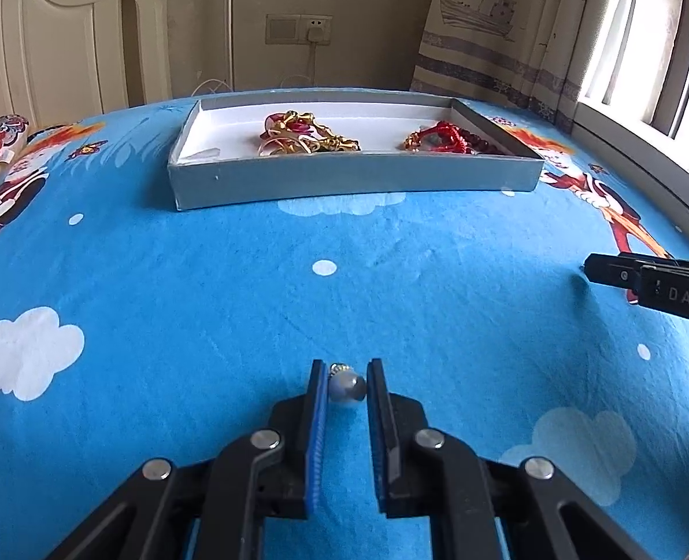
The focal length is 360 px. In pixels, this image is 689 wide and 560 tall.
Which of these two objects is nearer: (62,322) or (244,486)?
(244,486)

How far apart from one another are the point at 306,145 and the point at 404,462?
0.223 meters

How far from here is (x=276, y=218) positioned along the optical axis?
21.8 centimetres

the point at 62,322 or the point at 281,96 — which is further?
the point at 281,96

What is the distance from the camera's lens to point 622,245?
9.62 inches

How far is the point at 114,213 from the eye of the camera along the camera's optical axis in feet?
0.703

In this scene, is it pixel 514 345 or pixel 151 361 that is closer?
pixel 151 361

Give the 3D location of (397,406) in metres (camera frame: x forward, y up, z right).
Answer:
(0.094, -0.035, 0.015)

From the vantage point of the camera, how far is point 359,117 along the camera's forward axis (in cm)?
36.5

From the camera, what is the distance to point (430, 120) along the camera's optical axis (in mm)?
384

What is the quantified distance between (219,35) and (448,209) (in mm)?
866

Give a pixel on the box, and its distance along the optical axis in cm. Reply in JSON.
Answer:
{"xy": [349, 181], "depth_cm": 23.4}

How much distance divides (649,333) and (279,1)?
3.296ft

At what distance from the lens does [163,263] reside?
7.17 inches

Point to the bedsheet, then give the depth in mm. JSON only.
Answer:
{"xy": [233, 308], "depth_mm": 164}

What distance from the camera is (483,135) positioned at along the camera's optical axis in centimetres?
33.7

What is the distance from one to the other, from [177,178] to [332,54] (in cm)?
85.7

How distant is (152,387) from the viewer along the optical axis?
12.9 centimetres

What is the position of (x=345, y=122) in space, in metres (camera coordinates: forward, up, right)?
(0.349, 0.165, 0.001)

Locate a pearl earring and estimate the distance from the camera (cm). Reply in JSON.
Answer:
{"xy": [347, 385], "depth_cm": 11.9}
